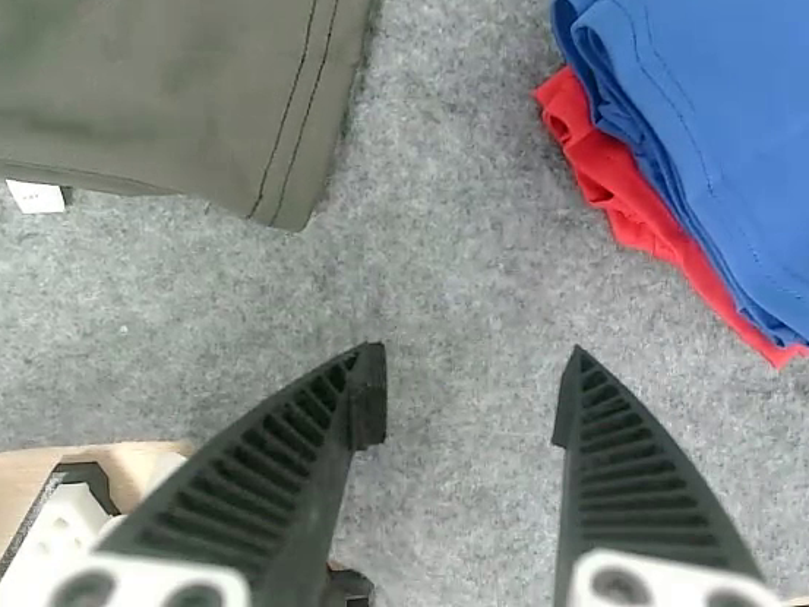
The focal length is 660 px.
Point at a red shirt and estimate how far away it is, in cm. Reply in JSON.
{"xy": [604, 167], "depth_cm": 23.4}
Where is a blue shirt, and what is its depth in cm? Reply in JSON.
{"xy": [765, 79], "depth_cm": 22.3}
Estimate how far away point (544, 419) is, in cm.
25.3
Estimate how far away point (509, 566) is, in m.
0.259
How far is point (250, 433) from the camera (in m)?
0.102
